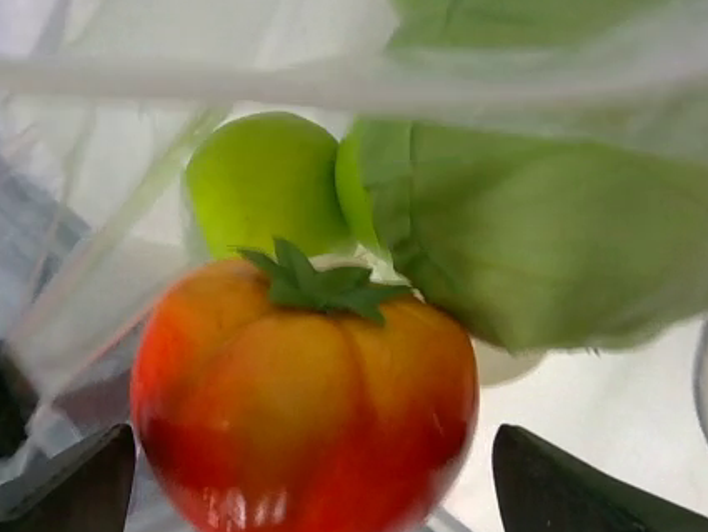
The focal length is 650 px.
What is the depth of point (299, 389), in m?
0.127
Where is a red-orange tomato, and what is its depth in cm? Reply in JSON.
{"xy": [304, 434], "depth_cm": 12.6}
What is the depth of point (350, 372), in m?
0.131
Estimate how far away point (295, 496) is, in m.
0.126
